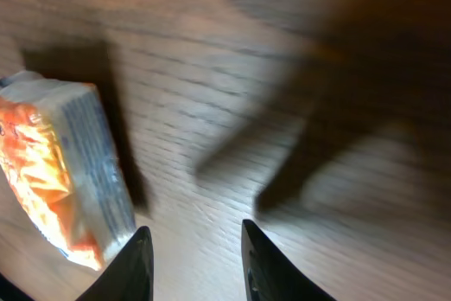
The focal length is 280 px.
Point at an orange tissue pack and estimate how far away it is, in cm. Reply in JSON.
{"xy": [41, 115], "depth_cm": 8.6}
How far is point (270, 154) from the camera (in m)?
0.083
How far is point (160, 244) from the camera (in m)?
0.139
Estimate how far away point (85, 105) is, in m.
0.095
